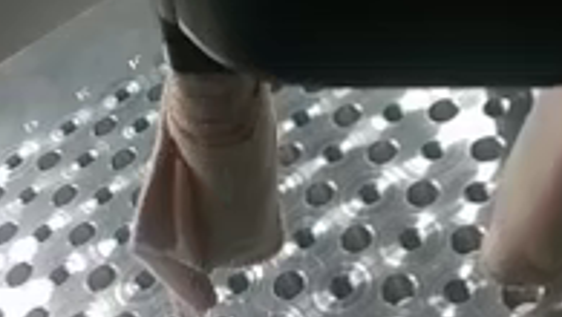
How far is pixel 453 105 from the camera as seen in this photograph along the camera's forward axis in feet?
0.757

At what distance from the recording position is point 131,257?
0.238m

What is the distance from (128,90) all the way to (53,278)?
7.3 centimetres

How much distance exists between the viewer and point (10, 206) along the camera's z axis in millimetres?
273

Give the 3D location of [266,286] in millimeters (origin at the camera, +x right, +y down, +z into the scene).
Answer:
(-3, 31, 213)

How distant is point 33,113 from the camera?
0.303 meters

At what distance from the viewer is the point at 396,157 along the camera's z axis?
226 mm

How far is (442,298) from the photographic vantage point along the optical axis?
0.192m

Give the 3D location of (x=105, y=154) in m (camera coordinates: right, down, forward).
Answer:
(-0.054, -0.001, 0.273)

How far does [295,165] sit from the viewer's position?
23.8cm

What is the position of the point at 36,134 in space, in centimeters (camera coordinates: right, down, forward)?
(-8.0, -0.8, 29.4)

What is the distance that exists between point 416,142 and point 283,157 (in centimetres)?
3.8

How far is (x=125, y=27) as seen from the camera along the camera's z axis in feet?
1.049

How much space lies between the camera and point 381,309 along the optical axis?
7.72 inches
